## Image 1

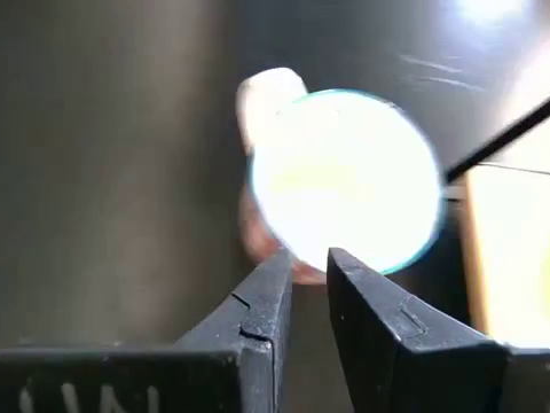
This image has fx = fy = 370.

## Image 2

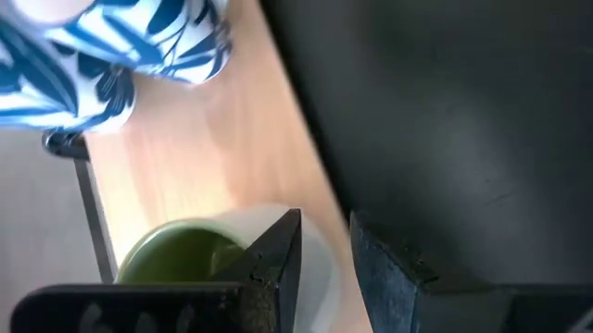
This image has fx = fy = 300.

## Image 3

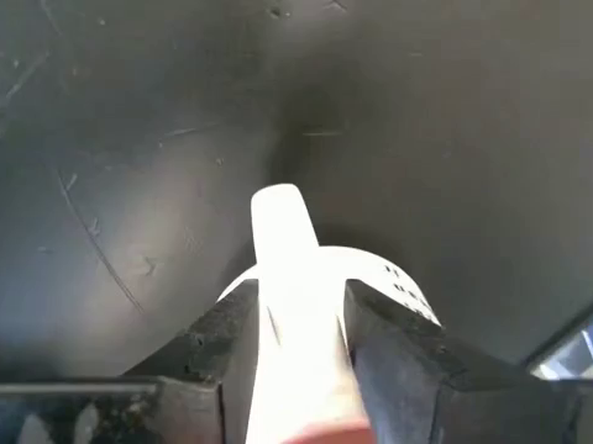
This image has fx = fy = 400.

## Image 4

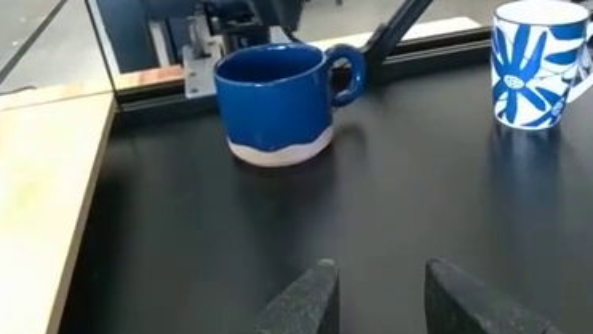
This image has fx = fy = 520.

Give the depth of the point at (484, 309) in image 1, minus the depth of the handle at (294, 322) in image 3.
4.8in

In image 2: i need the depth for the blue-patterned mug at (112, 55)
Approximately 6.5in

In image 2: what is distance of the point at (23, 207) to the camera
Approximately 59.4in

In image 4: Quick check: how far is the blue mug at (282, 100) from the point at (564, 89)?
Approximately 10.2in

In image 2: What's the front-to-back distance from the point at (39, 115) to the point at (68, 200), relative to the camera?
Approximately 48.2in

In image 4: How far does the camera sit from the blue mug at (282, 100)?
Approximately 17.8in

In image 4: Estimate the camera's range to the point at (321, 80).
Approximately 18.4in

